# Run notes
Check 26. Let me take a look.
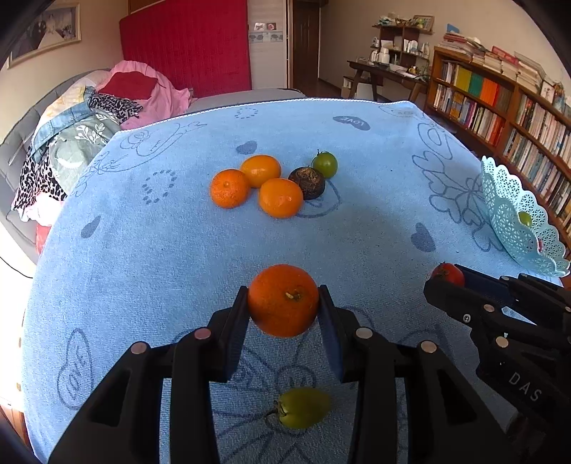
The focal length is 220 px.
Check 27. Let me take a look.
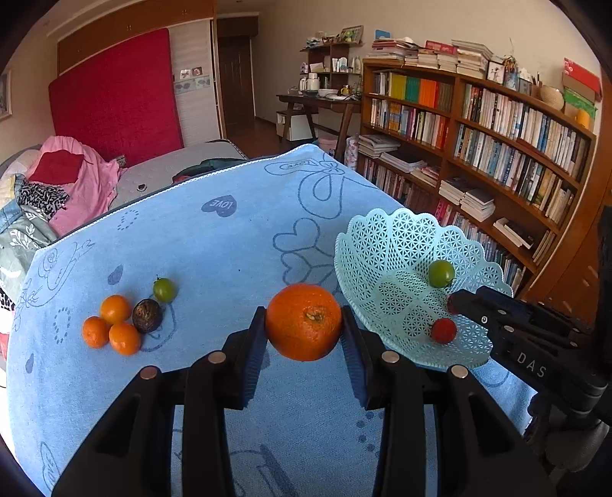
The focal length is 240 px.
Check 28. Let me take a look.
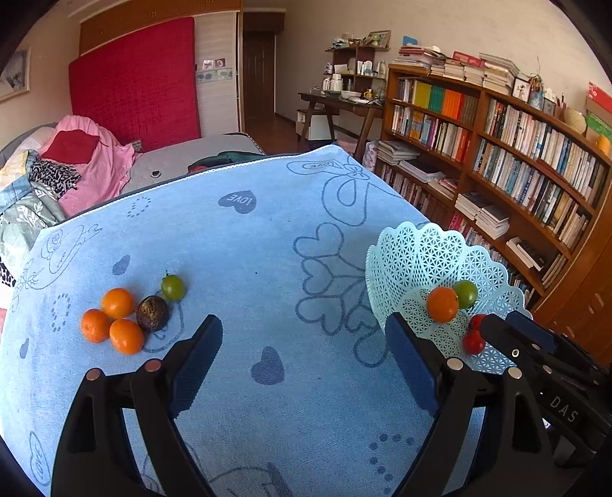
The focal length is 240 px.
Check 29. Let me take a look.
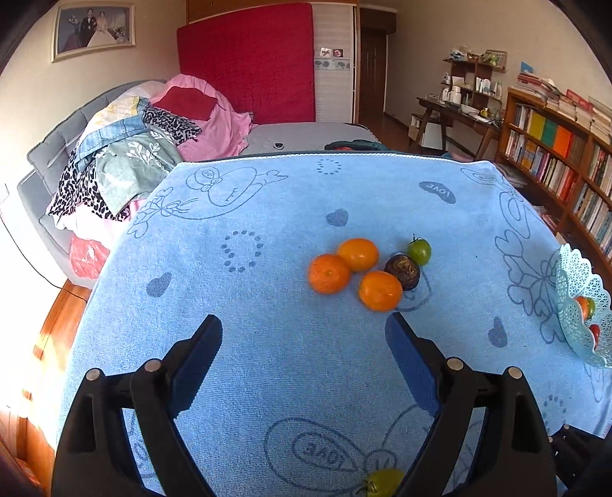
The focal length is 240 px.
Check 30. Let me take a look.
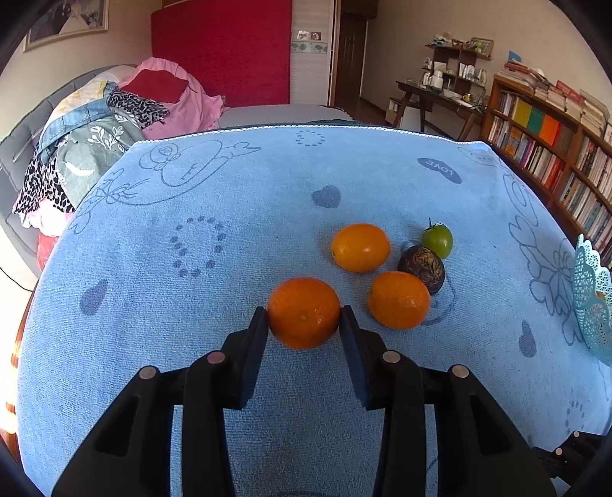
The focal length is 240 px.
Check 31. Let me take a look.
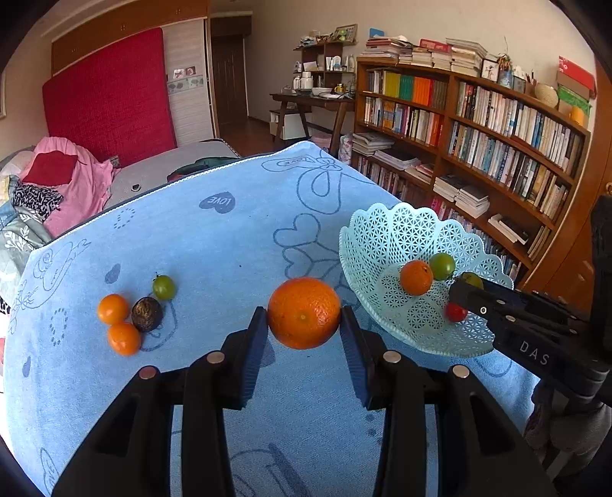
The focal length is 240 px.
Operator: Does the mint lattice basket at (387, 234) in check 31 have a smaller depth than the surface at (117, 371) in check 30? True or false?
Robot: false
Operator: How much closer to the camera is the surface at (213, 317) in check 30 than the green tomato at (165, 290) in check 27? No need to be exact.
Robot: 4 inches
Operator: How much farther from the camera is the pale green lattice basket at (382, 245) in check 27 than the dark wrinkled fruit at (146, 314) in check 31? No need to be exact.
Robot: 3 inches
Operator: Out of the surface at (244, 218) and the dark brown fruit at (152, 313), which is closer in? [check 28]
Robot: the dark brown fruit at (152, 313)
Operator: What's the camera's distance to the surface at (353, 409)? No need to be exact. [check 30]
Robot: approximately 4 inches
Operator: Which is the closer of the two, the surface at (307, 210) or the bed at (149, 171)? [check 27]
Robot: the surface at (307, 210)
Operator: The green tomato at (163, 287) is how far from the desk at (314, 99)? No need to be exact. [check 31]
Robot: approximately 77 inches
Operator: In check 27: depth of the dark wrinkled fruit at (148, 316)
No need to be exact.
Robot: approximately 8 inches
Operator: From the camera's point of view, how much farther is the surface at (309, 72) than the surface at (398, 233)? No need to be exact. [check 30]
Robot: approximately 90 inches
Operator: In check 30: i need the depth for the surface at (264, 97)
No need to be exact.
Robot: approximately 95 inches
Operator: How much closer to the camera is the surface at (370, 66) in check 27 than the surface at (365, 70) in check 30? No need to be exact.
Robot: 102 inches
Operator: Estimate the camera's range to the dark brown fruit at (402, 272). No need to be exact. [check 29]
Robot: approximately 9 inches
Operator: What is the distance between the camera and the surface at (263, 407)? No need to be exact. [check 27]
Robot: approximately 7 inches
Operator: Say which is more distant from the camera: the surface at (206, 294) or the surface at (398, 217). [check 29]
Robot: the surface at (398, 217)
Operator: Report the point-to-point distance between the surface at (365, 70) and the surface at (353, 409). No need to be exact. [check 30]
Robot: approximately 226 inches
